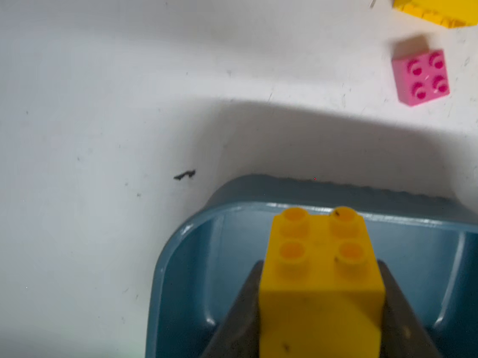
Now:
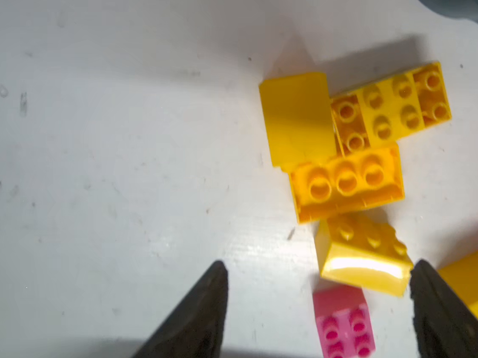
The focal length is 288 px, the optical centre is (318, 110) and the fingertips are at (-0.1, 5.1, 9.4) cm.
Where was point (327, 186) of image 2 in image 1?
out of view
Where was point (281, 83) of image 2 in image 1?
out of view
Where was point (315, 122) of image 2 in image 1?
out of view
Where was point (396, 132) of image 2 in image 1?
out of view
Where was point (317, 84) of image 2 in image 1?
out of view
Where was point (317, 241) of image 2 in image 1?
[397, 2]
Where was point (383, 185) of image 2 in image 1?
out of view
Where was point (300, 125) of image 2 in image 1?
out of view
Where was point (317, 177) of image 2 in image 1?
out of view
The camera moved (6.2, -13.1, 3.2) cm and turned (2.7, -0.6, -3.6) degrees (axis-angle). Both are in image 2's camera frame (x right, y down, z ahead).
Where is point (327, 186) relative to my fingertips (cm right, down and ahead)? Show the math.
Match in image 1: out of view, so can't triangulate
Estimated depth ≈ 16.4 cm
Right of the camera ≈ 0.6 cm
Down from the camera ≈ 4.0 cm
From the fingertips = (right, down, depth) - fingertips = (0.6, 4.0, 16.4) - (-0.1, 5.1, 9.4) = (0.7, -1.1, 7.0) cm
Would the fingertips close on that exact spot? no
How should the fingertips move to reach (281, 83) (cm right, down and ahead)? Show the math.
Match in image 1: out of view, so can't triangulate
Estimated depth ≈ 13.2 cm
Right of the camera = (x - centre x) × depth / focal length = (281 - 318) × 13.2 / 288 = -1.7 cm
Down from the camera = (y - centre y) × depth / focal length = (83 - 110) × 13.2 / 288 = -1.2 cm
From the fingertips = (right, down, depth) - fingertips = (-1.7, -1.2, 13.2) - (-0.1, 5.1, 9.4) = (-1.6, -6.3, 3.8) cm
Would the fingertips close on that exact spot? no
